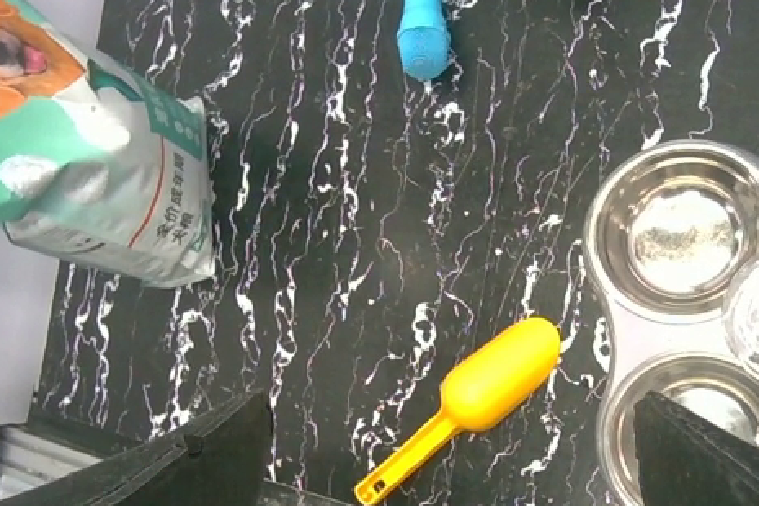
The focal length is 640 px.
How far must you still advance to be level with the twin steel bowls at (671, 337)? ~20.8 cm
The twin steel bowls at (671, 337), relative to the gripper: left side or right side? Right
